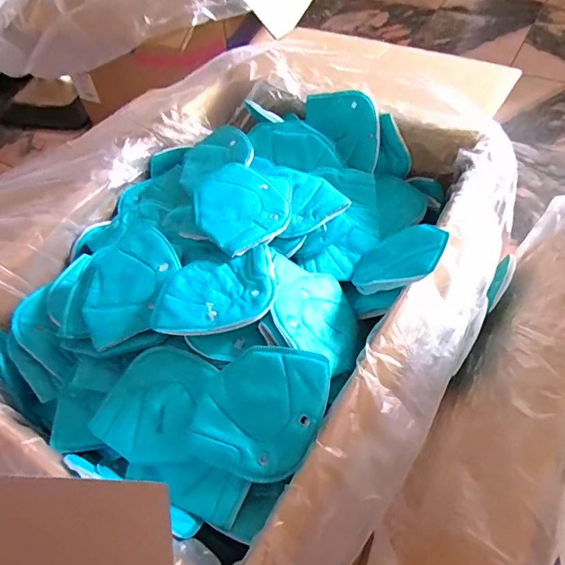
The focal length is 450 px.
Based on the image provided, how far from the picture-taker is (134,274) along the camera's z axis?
0.462 meters

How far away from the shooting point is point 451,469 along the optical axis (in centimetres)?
40.1

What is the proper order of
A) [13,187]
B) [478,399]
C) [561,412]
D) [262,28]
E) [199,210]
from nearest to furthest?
[561,412] → [478,399] → [199,210] → [13,187] → [262,28]

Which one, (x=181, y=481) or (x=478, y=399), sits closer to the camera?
(x=181, y=481)

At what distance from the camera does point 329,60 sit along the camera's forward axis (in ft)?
2.068

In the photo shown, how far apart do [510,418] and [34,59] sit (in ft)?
3.883

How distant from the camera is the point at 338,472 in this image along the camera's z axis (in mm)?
355

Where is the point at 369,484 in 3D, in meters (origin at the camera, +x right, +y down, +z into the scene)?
(0.069, 0.161, 0.358)

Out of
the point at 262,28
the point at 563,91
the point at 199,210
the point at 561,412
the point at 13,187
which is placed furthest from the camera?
the point at 563,91

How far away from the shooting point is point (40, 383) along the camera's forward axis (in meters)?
0.472

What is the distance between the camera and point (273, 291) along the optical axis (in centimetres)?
43.2

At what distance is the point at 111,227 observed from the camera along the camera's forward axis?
58.1 cm

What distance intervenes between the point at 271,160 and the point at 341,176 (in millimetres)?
97

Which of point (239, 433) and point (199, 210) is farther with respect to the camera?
point (199, 210)

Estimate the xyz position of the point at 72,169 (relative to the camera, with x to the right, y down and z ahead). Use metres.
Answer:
(-0.278, -0.150, 0.595)

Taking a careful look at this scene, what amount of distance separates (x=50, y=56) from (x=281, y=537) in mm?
1136

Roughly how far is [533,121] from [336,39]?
1024 millimetres

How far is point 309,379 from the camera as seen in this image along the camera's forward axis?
39.2cm

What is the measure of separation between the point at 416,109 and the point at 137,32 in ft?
2.047

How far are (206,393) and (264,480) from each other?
0.088 meters

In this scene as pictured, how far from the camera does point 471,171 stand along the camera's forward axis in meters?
0.532

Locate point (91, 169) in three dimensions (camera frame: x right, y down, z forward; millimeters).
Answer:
(-252, -148, 593)

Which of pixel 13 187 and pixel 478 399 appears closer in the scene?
pixel 478 399
